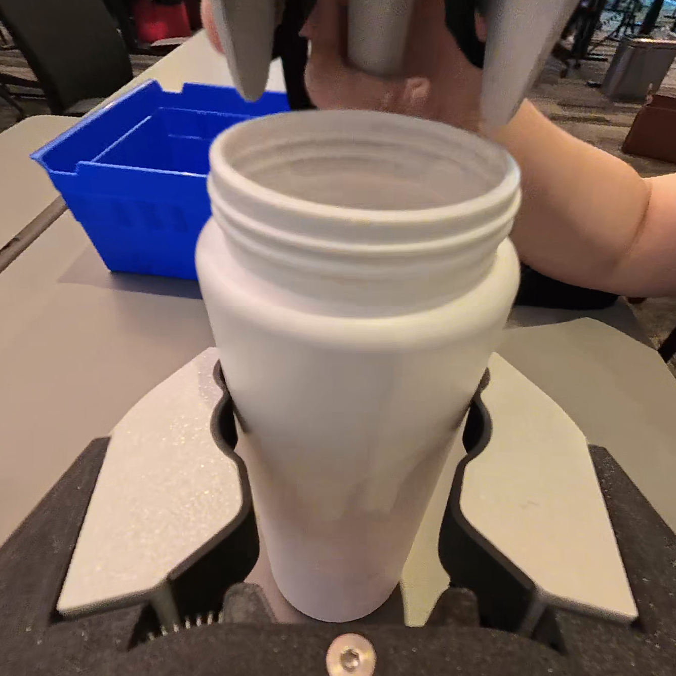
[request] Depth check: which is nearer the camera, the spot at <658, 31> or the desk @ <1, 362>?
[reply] The desk @ <1, 362>
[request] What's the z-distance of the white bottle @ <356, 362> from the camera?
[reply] 0.073 m
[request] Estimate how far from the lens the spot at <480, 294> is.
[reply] 0.076 m
